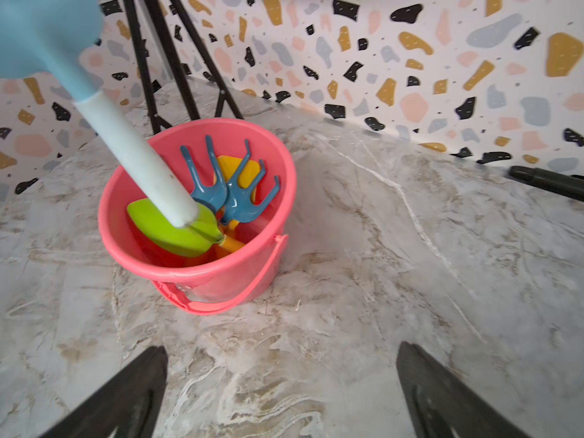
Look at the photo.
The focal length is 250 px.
How close are the fingertips to the bucket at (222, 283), distance-wise (cm)? Number only.
17.5

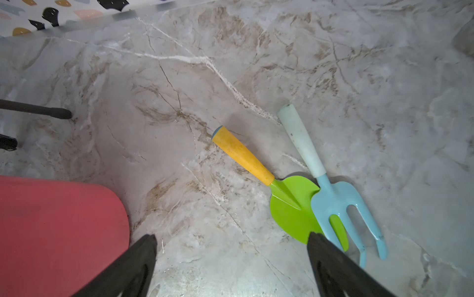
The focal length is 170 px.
How close are the fingertips to the yellow handle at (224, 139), distance-wise (cm)? Number only.
14.2

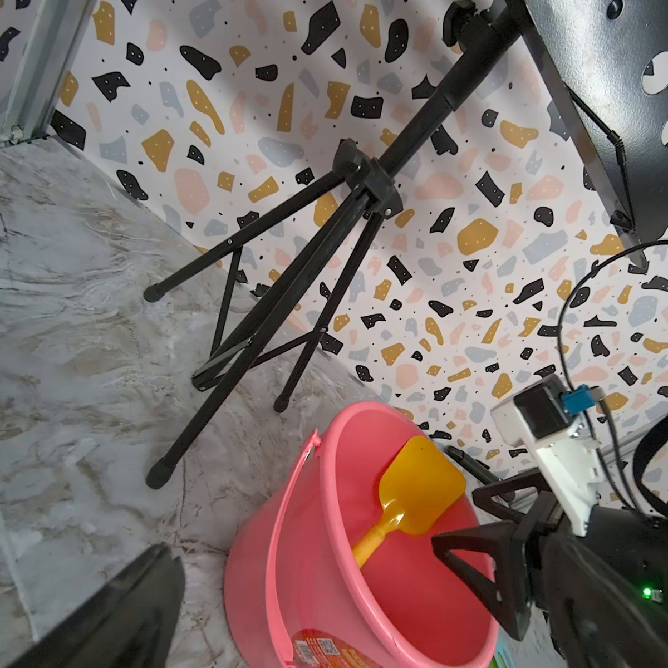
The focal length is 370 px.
How close are the fingertips to the yellow shovel, distance-wise (cm)? Number only.
30.9

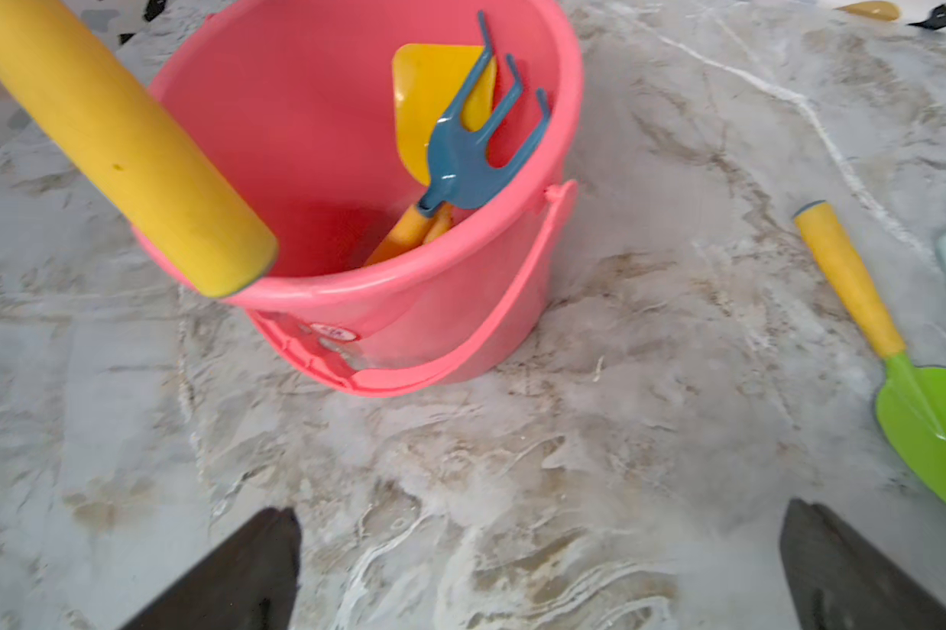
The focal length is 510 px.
How close are the fingertips to the bucket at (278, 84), distance-wise (cm)? Number only.
29.0

